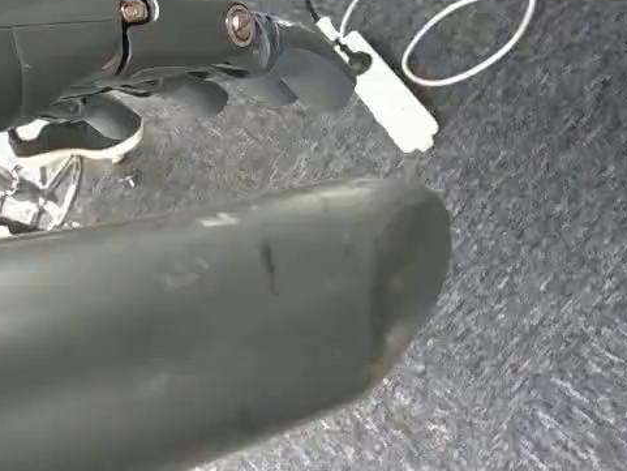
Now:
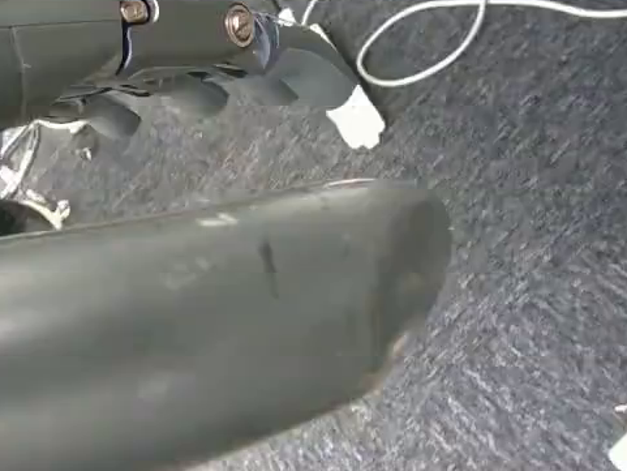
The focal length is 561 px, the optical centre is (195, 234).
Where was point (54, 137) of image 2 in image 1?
[96, 168]
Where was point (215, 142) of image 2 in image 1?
[260, 160]
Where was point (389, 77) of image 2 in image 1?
[438, 77]
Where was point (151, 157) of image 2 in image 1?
[195, 179]
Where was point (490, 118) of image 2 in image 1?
[554, 108]
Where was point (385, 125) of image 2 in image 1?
[439, 127]
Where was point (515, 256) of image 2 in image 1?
[599, 252]
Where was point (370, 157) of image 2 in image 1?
[425, 160]
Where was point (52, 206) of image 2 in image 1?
hidden
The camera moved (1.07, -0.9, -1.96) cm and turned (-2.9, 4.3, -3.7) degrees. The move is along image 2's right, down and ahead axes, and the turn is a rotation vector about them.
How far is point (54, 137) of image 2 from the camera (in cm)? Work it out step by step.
Match in image 1: (96, 168)
Lens distortion: small
With the camera's turn undone = (96, 168) rotated by (2.9, -4.3, 3.7) degrees = (57, 130)
Shift in y = 130 - 137 = -7 px, too small to triangulate
Depth ≈ 105.7 cm
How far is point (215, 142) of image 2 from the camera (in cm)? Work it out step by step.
Match in image 1: (260, 160)
Lens distortion: small
With the camera's turn undone = (260, 160) rotated by (2.9, -4.3, 3.7) degrees = (224, 134)
Shift in x = 224 - 215 = 9 px, too small to triangulate
Depth ≈ 82.8 cm
